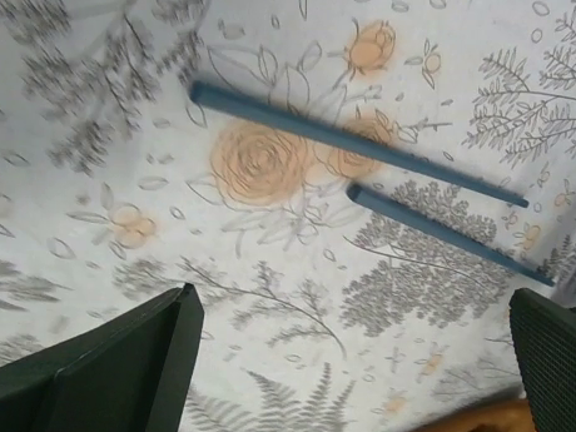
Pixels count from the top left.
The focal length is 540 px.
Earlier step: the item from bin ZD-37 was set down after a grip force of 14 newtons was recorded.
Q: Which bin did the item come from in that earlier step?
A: Bin ZD-37
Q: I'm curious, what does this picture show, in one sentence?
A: It shows two blue-grey tapered sticks on a pale floral-patterned surface, with dark gripper fingers at the lower corners.
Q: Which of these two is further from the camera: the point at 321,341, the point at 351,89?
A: point at 321,341
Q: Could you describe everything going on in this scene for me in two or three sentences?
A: Two slim blue-grey sticks, each narrowing toward one end, lie on a pale surface printed with flowers, leaves and sprigs. Dark gripper fingers reach in from the lower left and right corners. Part of something orange-brown shows at the bottom right edge.
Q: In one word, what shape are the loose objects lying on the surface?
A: Tapered
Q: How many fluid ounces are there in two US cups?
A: 16 fluid ounces
